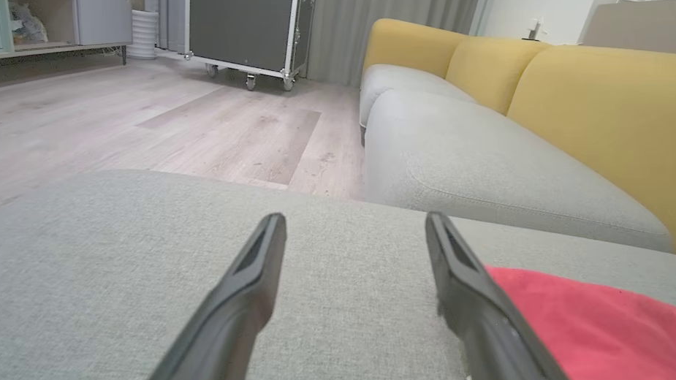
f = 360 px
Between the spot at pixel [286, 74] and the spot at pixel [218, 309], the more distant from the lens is the spot at pixel [286, 74].
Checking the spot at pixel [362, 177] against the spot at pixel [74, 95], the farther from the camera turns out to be the spot at pixel [74, 95].
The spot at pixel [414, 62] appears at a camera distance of 2.69 m.
